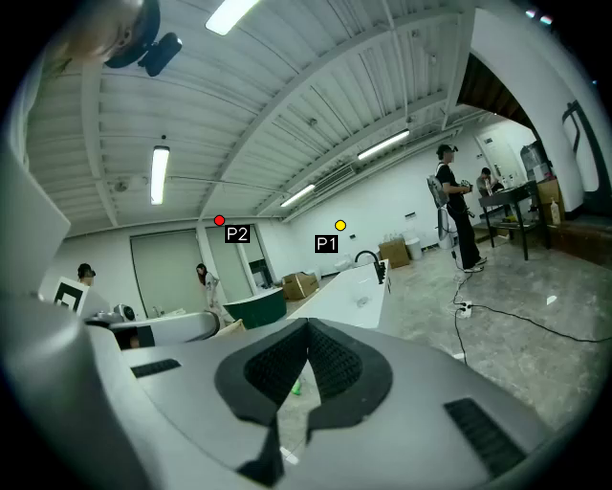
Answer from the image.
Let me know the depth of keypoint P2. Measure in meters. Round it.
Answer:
~3.6 m
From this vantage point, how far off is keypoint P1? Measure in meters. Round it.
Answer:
~4.6 m
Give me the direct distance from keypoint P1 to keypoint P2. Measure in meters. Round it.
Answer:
~3.7 m
